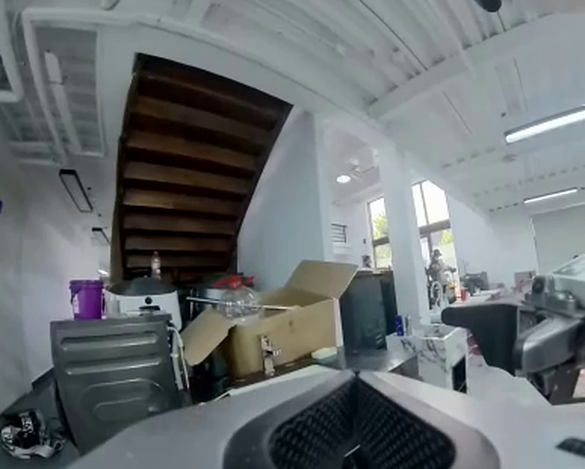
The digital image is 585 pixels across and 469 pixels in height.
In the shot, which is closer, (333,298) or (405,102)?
(333,298)

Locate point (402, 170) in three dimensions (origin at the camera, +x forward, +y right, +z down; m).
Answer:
(2.084, 1.074, -0.675)

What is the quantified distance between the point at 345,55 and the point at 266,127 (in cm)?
93.1

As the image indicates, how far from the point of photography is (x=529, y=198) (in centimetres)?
333.2

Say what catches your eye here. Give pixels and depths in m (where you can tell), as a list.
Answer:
- dark staircase [191,171]: 2.155 m
- open carton [275,319]: 1.046 m
- purple tub [88,297]

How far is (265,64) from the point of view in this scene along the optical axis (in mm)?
1421

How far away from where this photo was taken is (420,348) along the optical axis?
1188 millimetres

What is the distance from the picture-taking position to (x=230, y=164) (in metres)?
2.15

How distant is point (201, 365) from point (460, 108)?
3461mm

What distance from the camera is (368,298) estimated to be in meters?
1.79

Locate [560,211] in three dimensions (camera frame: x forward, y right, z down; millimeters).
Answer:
(3419, 6788, -898)

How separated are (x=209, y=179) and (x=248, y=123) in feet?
2.09

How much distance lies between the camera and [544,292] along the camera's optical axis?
0.15 meters

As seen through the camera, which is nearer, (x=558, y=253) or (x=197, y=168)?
(x=197, y=168)

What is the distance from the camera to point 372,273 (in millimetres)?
1904

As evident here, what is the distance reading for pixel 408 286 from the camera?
1.85 meters

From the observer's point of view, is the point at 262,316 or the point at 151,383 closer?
the point at 151,383

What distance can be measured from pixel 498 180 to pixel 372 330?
162.56 inches
